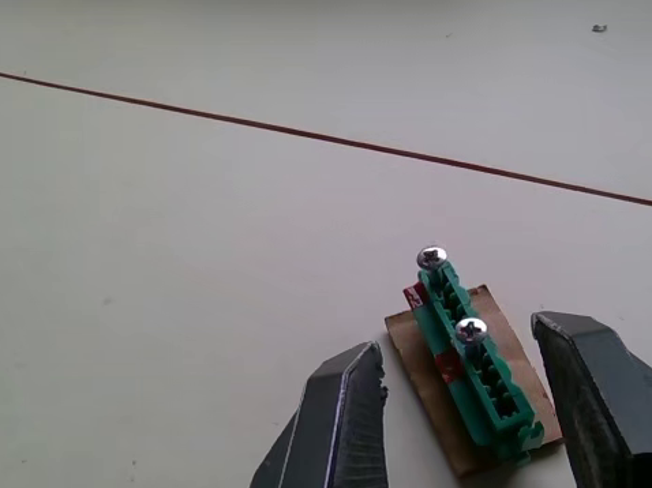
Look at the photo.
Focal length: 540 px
Work out how far the green terminal block at (494,408) is from the camera's viewpoint. (Unit: millimeters) Number only.
=> 96
Tell me the actual length of the green terminal block at (494,408). (Unit: millimeters) Number only.
=> 44
